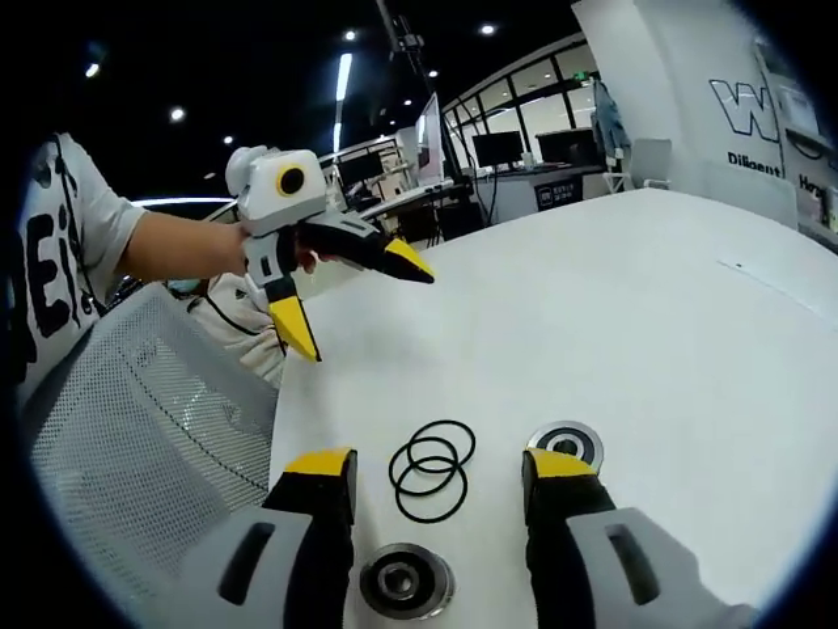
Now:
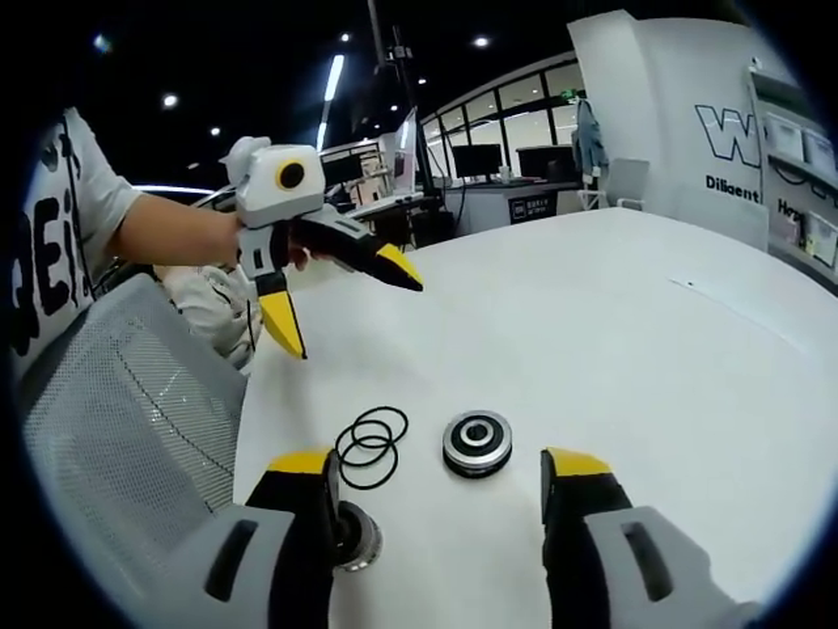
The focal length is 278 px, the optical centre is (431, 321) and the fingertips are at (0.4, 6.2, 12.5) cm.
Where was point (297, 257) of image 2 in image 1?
[305, 261]
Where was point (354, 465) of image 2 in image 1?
[413, 494]
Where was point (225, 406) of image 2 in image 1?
[257, 423]
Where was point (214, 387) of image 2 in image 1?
[243, 402]
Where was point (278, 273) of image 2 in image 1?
[286, 278]
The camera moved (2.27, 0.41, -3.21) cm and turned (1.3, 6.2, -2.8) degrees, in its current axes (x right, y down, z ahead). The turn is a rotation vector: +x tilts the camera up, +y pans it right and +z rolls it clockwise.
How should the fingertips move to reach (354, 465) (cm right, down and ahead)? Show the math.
In image 1: (413, 494)
Lens distortion: too large to triangulate
Estimated depth ≈ 16.5 cm
Right of the camera ≈ -5.2 cm
Down from the camera ≈ 9.7 cm
Offset = (right, down, depth) - fingertips = (-5.2, 9.7, 16.5) - (0.4, 6.2, 12.5) = (-5.6, 3.5, 4.0) cm
Would closing now pinch that exact spot? no
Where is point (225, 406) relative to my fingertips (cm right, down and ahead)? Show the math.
In image 1: (257, 423)
Lens distortion: too large to triangulate
Estimated depth ≈ 22.7 cm
Right of the camera ≈ -22.0 cm
Down from the camera ≈ 9.1 cm
Offset = (right, down, depth) - fingertips = (-22.0, 9.1, 22.7) - (0.4, 6.2, 12.5) = (-22.4, 2.9, 10.2) cm
Would closing now pinch that exact spot? no
